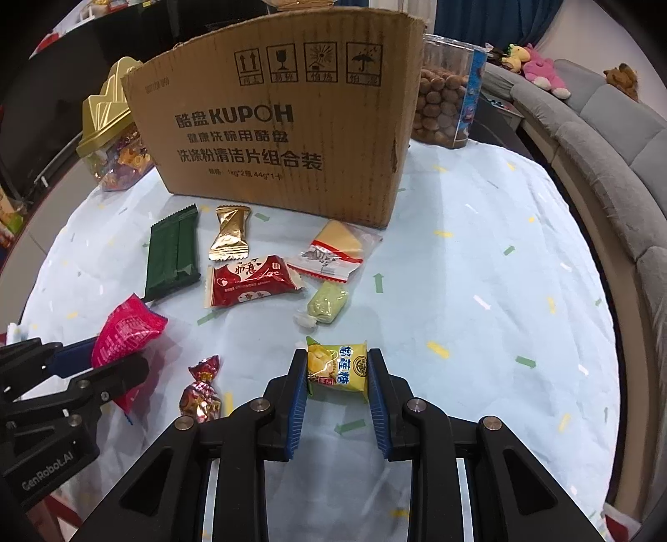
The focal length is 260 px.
The surface at (x=347, y=505) and the surface at (x=325, y=136): distance? No need to be exact. Answer: about 0.20 m
The surface at (x=484, y=273) and the surface at (x=341, y=225): distance? No need to be exact. Answer: about 0.11 m
The surface at (x=277, y=274) and the surface at (x=344, y=163): distance? No need to be exact. Answer: about 0.08 m
Estimate the distance from the camera to the surface at (x=325, y=136). No need to be exact. Answer: about 0.13 m
